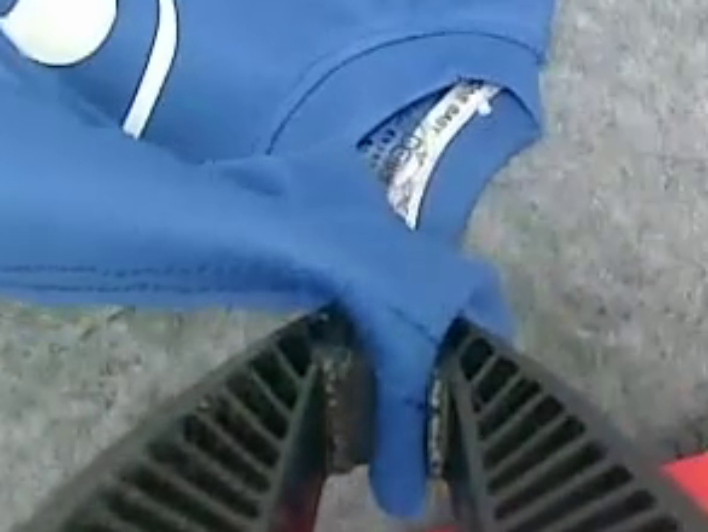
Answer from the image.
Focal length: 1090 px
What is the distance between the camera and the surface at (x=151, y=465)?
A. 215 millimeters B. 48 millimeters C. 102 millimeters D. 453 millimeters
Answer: C
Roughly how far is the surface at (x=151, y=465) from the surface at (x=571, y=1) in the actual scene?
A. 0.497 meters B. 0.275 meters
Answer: B
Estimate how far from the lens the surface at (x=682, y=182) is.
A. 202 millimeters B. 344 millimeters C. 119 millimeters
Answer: B
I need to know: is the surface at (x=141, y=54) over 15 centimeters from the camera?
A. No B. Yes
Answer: B
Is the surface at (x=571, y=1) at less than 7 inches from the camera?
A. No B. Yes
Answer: A
